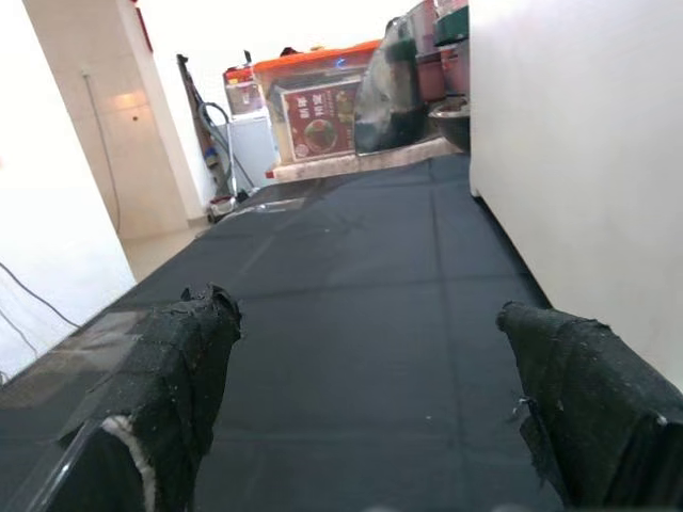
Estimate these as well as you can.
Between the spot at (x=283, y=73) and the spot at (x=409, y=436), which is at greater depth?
Probably the spot at (x=283, y=73).
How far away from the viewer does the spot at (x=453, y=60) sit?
Roughly 92.8 centimeters.
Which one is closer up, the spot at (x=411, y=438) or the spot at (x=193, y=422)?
Pretty sure it's the spot at (x=193, y=422).
